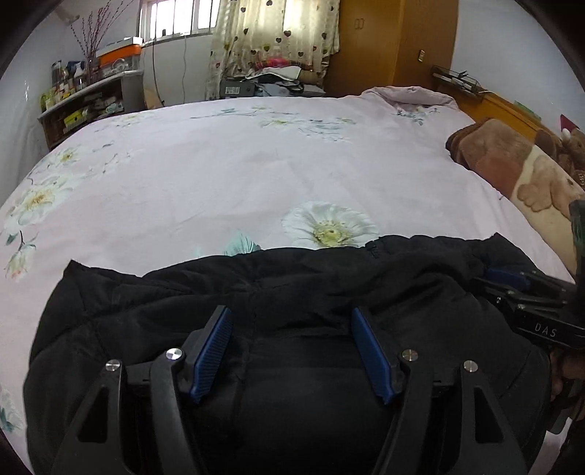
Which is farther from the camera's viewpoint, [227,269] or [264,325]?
[227,269]

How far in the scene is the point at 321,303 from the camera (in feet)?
0.388

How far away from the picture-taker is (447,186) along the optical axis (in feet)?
1.225

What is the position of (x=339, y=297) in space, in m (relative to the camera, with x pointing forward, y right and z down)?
(0.120, 0.028, 0.026)

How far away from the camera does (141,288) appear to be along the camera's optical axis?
0.124 meters

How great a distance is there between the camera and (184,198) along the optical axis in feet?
0.825

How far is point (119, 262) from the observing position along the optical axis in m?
0.178

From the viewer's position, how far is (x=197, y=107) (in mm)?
601

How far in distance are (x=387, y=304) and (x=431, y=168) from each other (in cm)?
45.2

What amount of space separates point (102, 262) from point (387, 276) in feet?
0.840

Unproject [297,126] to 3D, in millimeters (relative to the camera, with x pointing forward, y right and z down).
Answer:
(484, 21, -297)

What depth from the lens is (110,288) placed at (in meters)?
0.123

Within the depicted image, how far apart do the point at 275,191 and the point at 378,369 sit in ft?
0.804

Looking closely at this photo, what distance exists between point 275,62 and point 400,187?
1.363m

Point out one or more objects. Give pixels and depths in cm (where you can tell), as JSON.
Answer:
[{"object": "wooden wardrobe", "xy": [395, 40]}, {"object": "black quilted jacket", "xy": [278, 291], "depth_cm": 12.3}, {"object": "cluttered shelf", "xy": [84, 99]}, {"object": "pink floral bedsheet", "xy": [227, 174], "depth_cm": 29.7}]

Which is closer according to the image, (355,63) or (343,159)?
(343,159)

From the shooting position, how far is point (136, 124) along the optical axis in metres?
0.487

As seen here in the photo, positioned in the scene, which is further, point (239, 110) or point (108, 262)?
point (239, 110)
